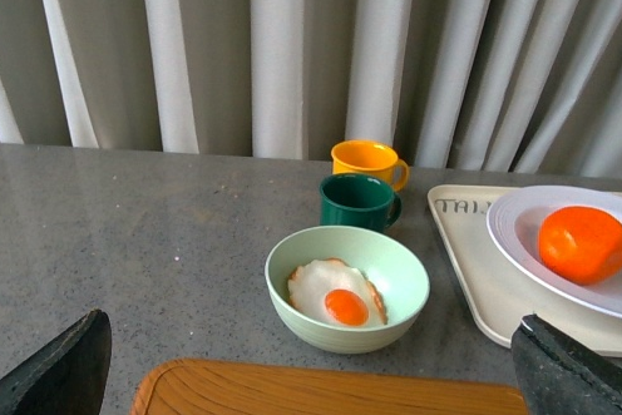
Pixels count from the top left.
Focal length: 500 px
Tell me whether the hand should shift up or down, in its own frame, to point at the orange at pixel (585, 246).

down

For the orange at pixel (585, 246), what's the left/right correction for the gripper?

right: 28.1cm

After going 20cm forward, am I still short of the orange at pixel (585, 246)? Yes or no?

yes

